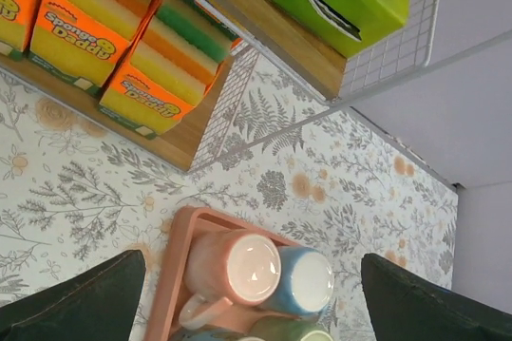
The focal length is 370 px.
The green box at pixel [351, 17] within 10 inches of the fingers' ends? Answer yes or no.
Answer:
Yes
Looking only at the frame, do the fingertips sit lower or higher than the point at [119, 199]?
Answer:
Lower
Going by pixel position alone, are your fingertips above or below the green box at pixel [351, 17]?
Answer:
Below
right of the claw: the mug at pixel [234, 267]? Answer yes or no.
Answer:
No
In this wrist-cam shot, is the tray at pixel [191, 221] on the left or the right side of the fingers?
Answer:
Left
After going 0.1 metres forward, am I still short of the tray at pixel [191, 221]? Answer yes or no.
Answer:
Yes
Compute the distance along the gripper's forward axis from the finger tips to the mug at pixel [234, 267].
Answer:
123 millimetres
